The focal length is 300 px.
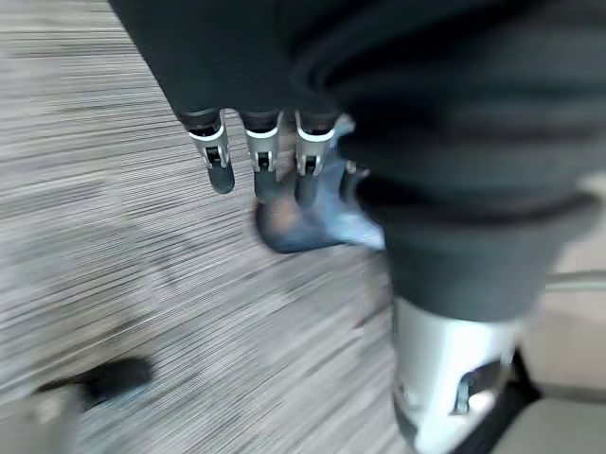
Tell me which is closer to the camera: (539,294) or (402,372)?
(539,294)

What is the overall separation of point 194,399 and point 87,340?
0.21 m

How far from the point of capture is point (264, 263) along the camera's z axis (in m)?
0.64

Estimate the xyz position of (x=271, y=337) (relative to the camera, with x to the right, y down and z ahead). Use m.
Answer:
(-0.080, 0.198, 0.628)

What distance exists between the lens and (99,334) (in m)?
0.48

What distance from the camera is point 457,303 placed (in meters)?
0.07

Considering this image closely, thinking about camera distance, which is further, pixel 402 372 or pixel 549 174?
pixel 402 372

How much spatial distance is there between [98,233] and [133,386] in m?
0.26

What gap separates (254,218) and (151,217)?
19.6cm

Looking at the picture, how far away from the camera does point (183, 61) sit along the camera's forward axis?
0.06 meters

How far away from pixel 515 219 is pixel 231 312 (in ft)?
1.94

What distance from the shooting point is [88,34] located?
20.92 inches

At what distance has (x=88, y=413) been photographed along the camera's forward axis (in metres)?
0.46

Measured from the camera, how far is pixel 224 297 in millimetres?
591

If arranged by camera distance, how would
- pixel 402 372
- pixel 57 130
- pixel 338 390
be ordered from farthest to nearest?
1. pixel 338 390
2. pixel 57 130
3. pixel 402 372

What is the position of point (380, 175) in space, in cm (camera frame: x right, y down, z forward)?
(1.5, -1.5, 6.4)

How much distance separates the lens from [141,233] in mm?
534

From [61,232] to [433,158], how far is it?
0.60m

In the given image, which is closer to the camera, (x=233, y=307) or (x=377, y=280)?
(x=233, y=307)

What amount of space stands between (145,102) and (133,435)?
0.59m

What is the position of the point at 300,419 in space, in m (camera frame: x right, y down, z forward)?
(-0.018, 0.375, 0.636)

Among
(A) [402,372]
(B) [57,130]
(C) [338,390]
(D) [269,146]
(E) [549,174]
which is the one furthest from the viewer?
(C) [338,390]

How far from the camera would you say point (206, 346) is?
1.849 feet
